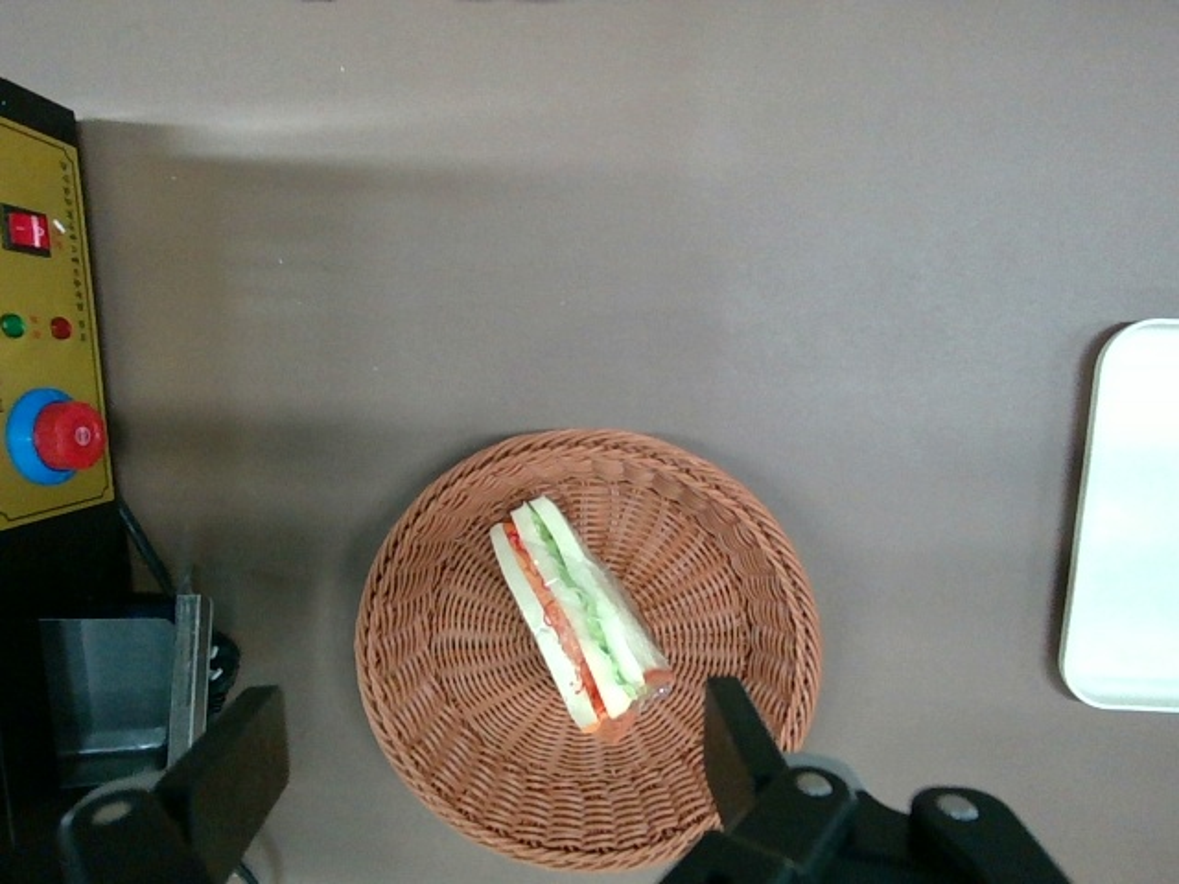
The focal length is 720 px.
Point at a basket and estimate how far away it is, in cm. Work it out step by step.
Position in the image: (739, 553)
Opposite edges: (423, 802), (744, 488)
Size in the image = √((744 - 423)² + (802 - 488)²) = 449 px
Real size ≈ 29.0 cm
Distance = focal length × real size / size in the image = 720 × 29.0 / 449 = 46.5 cm
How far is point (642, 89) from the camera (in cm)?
45.7
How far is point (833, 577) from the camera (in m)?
0.493
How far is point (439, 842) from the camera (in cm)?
52.6
